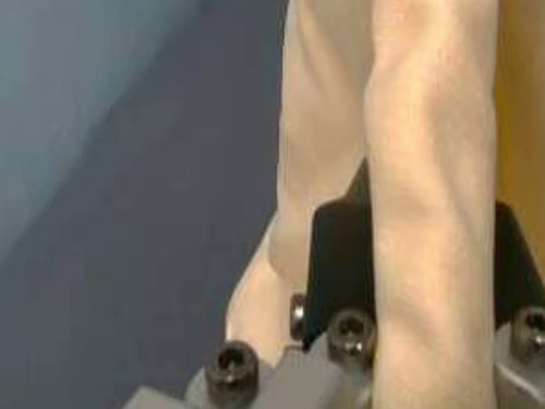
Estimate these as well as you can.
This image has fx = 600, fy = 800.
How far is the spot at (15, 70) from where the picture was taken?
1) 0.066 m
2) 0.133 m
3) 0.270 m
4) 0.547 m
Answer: 4) 0.547 m
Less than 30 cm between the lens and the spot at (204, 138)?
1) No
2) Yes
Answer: 1) No
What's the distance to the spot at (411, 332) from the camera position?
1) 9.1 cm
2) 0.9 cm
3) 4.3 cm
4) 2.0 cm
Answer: 1) 9.1 cm
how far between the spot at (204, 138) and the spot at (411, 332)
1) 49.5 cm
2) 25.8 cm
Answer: 1) 49.5 cm
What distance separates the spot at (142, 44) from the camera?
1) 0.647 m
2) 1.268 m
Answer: 1) 0.647 m
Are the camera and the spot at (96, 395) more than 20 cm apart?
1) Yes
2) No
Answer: 1) Yes
